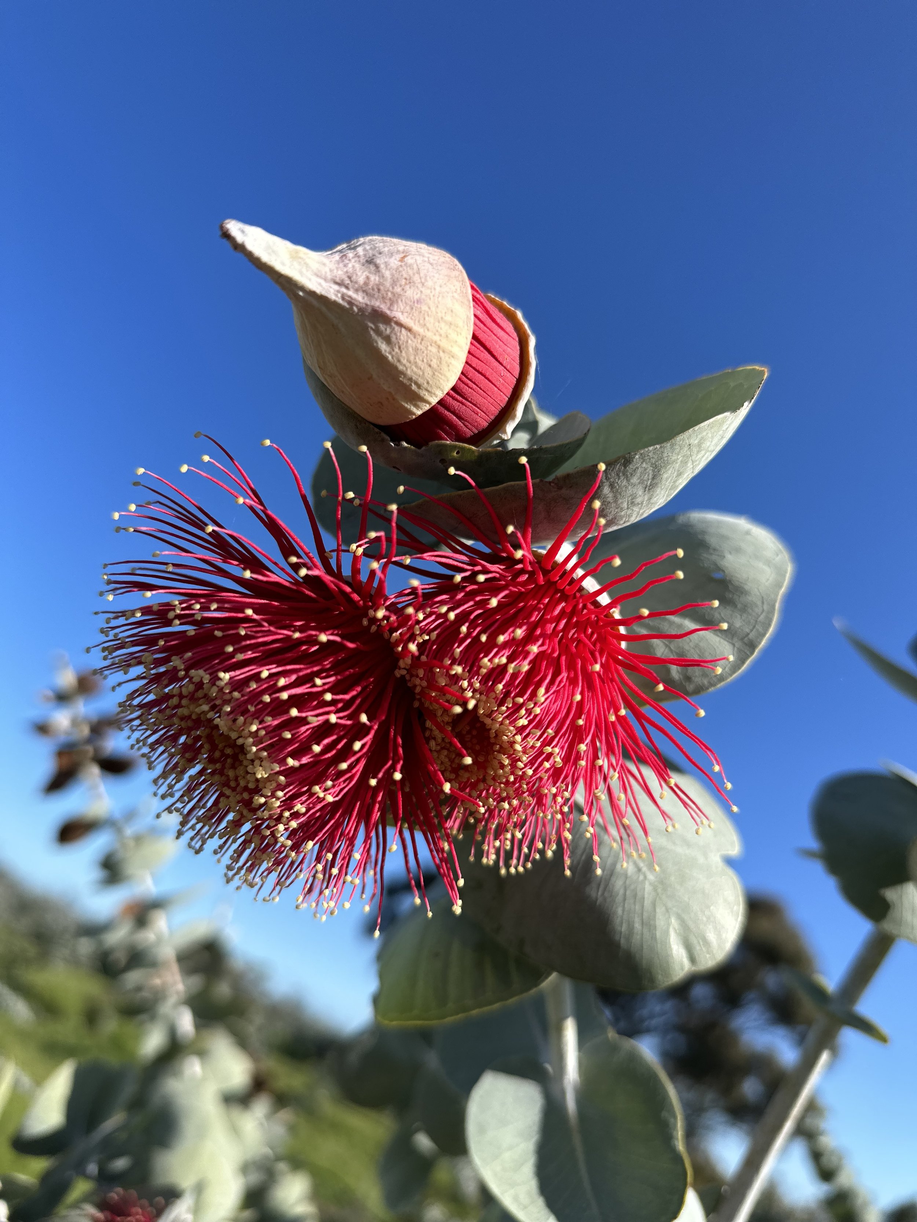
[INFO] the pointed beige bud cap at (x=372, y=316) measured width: 1.9cm
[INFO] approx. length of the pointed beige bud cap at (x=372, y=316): 3.2cm
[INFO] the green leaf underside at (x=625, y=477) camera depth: 11.9cm
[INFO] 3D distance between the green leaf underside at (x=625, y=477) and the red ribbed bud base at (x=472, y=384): 2.4cm
